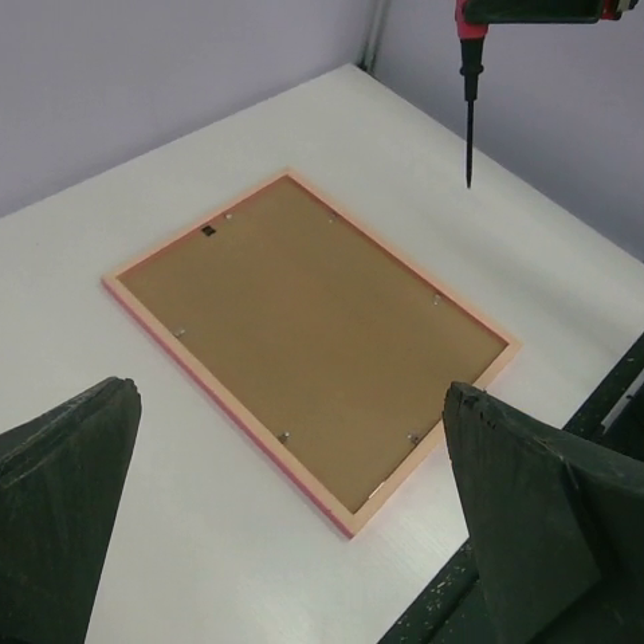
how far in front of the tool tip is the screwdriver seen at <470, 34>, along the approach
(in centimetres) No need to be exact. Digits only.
28
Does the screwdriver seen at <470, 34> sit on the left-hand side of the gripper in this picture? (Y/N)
N
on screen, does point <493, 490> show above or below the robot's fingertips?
below
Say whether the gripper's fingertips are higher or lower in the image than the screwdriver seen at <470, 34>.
lower
